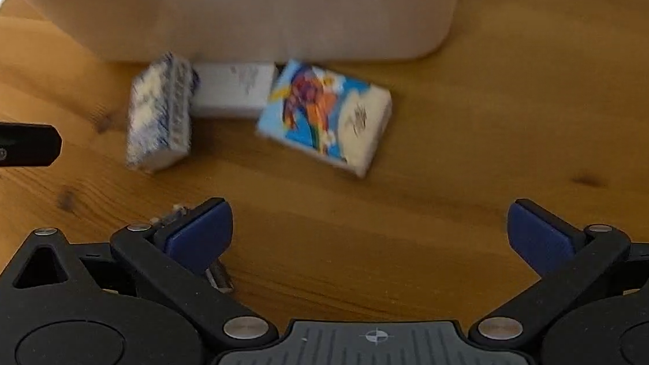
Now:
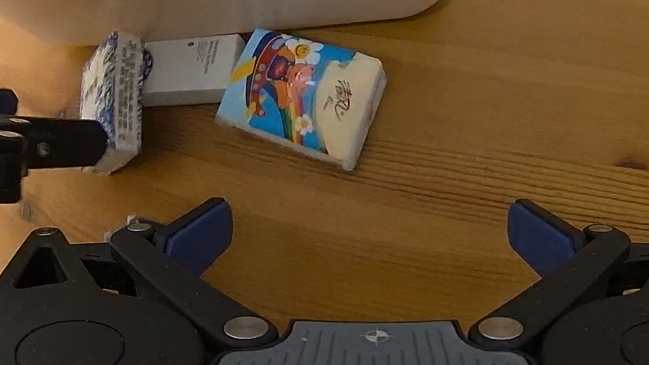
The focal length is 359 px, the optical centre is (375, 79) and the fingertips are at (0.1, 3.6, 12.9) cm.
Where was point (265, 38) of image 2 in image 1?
[299, 70]
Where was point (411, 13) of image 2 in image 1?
[415, 57]
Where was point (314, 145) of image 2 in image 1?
[337, 155]
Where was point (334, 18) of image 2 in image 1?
[353, 56]
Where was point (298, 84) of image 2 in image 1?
[325, 106]
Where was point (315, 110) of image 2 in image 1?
[338, 128]
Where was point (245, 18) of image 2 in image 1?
[280, 52]
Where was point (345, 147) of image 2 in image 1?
[359, 158]
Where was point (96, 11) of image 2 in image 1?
[149, 34]
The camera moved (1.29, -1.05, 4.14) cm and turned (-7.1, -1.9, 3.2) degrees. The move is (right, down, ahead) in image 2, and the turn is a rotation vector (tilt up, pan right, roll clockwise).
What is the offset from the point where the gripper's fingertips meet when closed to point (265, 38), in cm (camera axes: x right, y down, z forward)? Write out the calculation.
Same point in image 1: (299, 70)
Lens distortion: small
Corrected for the turn = (299, 70) rotated by (7.1, 1.9, -3.2) degrees = (309, 29)
Parallax in x = 309 - 265 = 44 px
Pixels from centre = 309 - 375 = -66 px
Depth = (focal length * move right - pixels from centre * move ahead) / parallax = (359 * 1.29 - (-66) * 4.14) / 44 = (463.11 - (-273.24)) / 44 = 736.35 / 44 = 16.7 cm
Right of the camera ~ -5.3 cm
Down from the camera ~ -2.0 cm
Offset = (right, down, depth) - fingertips = (-5.3, -2.0, 16.7) - (0.1, 3.6, 12.9) = (-5.4, -5.6, 3.8) cm
Would closing now pinch that exact spot? no
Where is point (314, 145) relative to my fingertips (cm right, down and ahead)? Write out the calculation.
Same point in image 1: (337, 155)
Lens distortion: small
Corrected for the turn = (337, 155) rotated by (7.1, 1.9, -3.2) degrees = (353, 111)
Parallax in x = 353 - 314 = 39 px
Pixels from centre = 353 - 375 = -22 px
Depth = (focal length * move right - pixels from centre * move ahead) / parallax = (359 * 1.29 - (-22) * 4.14) / 39 = (463.11 - (-91.08)) / 39 = 554.19 / 39 = 14.2 cm
Right of the camera = (x - centre x) * depth / focal length = (314 - 375) * 14.2 / 359 = -2.4 cm
Down from the camera = (y - centre y) * depth / focal length = (145 - 79) * 14.2 / 359 = 2.6 cm
Offset = (right, down, depth) - fingertips = (-2.4, 2.6, 14.2) - (0.1, 3.6, 12.9) = (-2.5, -1.0, 1.3) cm
Would closing now pinch that exact spot? maybe
